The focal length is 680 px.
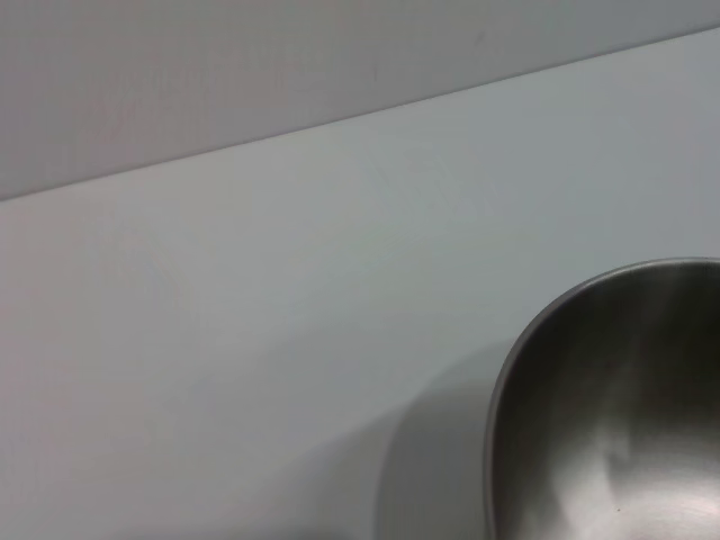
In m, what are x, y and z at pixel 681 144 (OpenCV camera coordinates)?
(0.228, -0.089, 0.480)

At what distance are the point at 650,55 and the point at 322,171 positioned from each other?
319mm

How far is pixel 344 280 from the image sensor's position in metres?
0.373

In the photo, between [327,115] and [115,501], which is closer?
[115,501]

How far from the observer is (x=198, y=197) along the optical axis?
0.407 m

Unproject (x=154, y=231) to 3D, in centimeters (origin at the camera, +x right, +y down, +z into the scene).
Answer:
(-11.1, -2.4, 38.7)

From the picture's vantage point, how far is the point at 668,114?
1.664 ft

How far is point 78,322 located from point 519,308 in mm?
226

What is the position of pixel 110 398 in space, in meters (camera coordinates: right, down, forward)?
(-0.110, 0.057, 0.313)

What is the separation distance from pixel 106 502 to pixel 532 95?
0.398 meters

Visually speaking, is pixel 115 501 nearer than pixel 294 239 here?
Yes

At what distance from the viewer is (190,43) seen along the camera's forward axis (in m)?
0.369

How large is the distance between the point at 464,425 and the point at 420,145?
0.210m

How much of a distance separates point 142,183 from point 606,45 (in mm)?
379

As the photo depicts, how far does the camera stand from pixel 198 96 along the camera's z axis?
39.4 centimetres

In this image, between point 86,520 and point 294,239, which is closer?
point 86,520

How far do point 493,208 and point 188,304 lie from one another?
0.191m

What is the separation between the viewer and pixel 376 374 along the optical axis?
33.3 centimetres

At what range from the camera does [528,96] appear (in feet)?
1.672

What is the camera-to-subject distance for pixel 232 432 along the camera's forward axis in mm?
306

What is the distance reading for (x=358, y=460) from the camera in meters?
0.304
